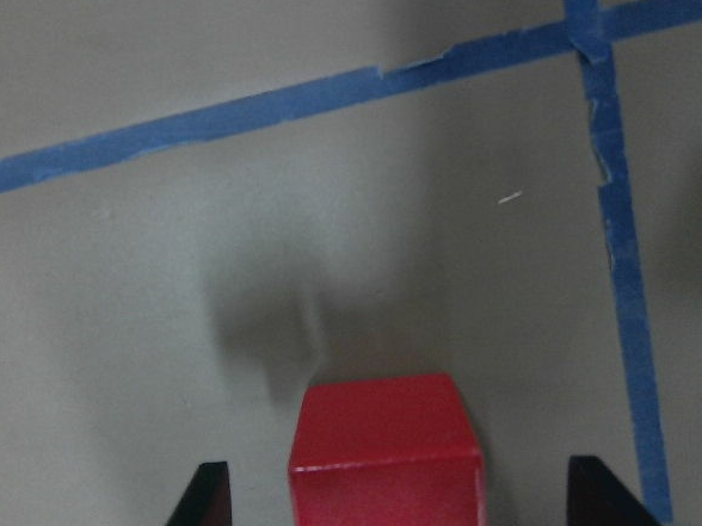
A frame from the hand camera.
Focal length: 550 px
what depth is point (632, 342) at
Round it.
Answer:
7 in.
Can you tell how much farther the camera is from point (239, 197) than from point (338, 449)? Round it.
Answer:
1 in.
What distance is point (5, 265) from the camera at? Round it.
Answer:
7 in.
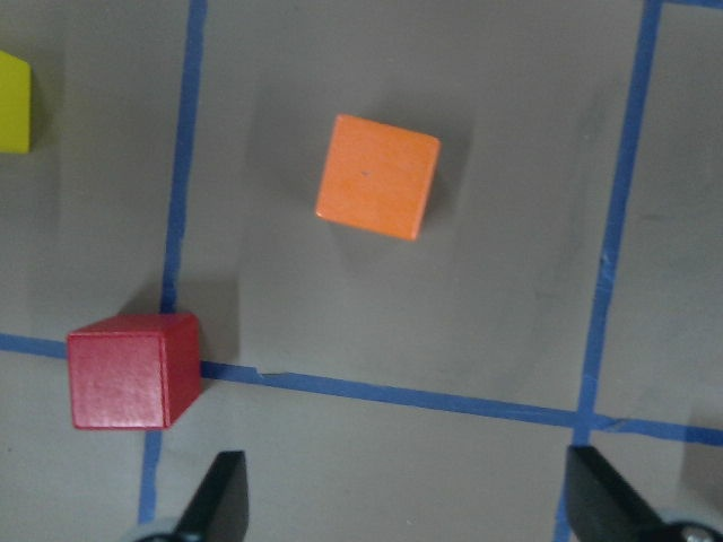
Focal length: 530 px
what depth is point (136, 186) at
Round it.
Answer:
12 in.
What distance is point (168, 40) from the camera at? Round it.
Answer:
11 in.
